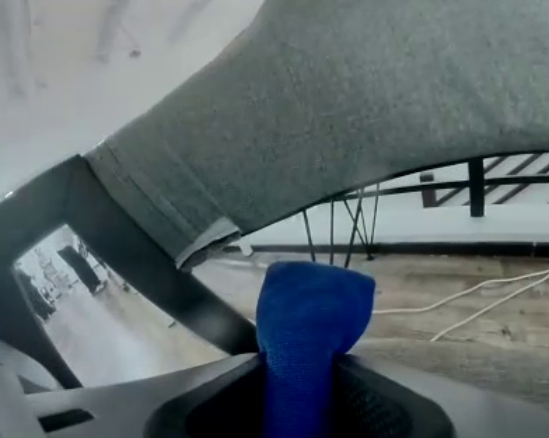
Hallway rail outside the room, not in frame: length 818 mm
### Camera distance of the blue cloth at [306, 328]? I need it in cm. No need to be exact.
That's 9 cm.

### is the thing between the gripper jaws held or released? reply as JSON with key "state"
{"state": "held"}

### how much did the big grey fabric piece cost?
Can't tell, a photo doesn't show what the grey fabric piece cost.

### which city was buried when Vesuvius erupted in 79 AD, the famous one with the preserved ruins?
That was Pompeii.

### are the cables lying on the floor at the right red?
No, the cables on the floor are white.

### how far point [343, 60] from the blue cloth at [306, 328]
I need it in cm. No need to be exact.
Looks like 17 cm.

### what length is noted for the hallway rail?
The hallway rail is noted as 818 mm long.

